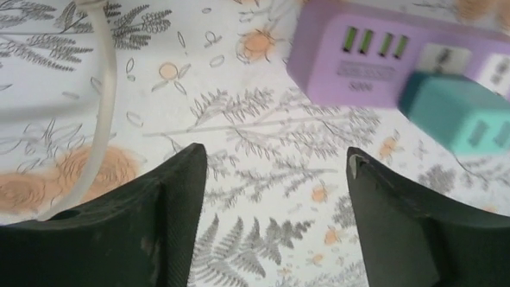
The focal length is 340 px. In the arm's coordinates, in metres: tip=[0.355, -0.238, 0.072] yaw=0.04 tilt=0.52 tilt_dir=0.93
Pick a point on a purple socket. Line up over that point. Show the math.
Purple socket: pixel (345, 52)
Where the gripper would land: (243, 99)
Gap right in the picture ≈ 0.044 m
Gap up in the picture ≈ 0.033 m
Picture right, in the arm's axes = (cos(yaw), sin(yaw)) = (cos(0.04), sin(0.04)) = (0.999, 0.040)
Picture up, in the arm's axes = (-sin(yaw), cos(yaw)) = (-0.040, 0.999)
Move = gap right × picture right + gap up × picture up = 0.044 × (0.999, 0.040) + 0.033 × (-0.040, 0.999) = (0.043, 0.035) m
Target = tip + move = (0.355, -0.238) + (0.043, 0.035) = (0.398, -0.203) m
Length of the move = √(0.043² + 0.035²) = 0.055 m
Lined up before the move (within 0.02 m)? 0.055 ≥ 0.02, so no
